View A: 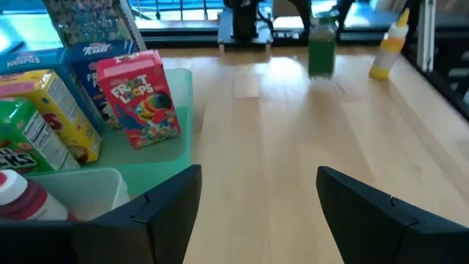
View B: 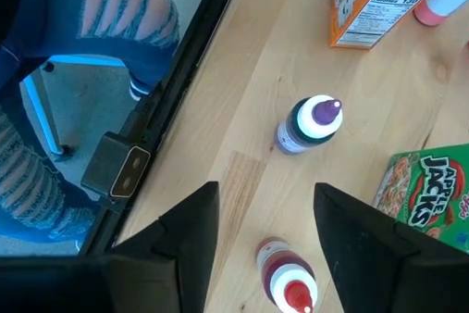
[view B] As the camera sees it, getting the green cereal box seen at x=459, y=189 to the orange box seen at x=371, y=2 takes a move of 4 centimeters to the left, 14 centimeters up and 3 centimeters forward.
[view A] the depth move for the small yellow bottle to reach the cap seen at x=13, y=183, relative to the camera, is closer
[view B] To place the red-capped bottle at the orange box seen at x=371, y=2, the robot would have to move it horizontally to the right in the image.
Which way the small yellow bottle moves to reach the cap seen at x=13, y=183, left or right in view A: left.
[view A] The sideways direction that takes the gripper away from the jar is left.
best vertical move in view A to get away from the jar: down
